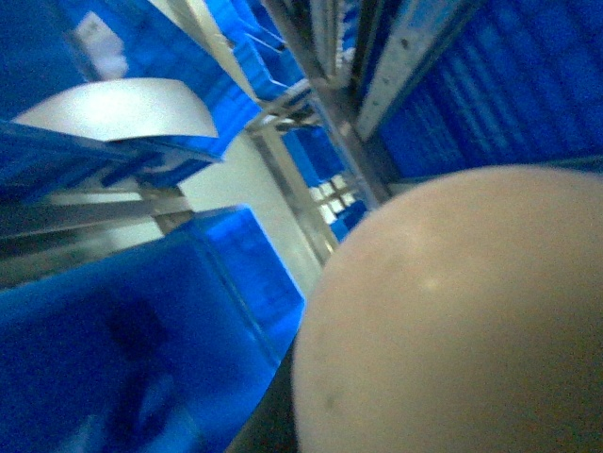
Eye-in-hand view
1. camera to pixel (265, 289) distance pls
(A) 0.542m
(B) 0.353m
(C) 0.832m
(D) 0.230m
C
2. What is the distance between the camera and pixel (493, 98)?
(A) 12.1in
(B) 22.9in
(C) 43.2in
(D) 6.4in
A
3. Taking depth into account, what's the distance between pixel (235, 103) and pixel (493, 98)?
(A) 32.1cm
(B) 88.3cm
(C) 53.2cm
C
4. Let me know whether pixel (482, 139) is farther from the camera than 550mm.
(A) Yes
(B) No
B
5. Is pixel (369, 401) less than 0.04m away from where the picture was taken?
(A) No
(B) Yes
A
